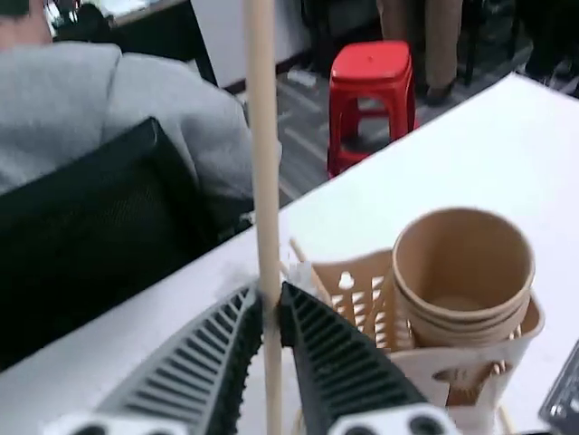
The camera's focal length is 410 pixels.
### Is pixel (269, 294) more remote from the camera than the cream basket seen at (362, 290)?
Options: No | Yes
No

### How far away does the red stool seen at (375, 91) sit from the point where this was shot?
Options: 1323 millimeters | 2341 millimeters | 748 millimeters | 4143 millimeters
1323 millimeters

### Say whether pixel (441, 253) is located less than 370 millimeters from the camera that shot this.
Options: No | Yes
Yes

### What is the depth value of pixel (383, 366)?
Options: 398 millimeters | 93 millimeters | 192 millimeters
93 millimeters

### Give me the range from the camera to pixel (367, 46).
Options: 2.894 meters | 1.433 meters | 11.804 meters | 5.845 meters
1.433 meters

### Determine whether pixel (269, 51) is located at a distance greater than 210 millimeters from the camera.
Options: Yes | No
No

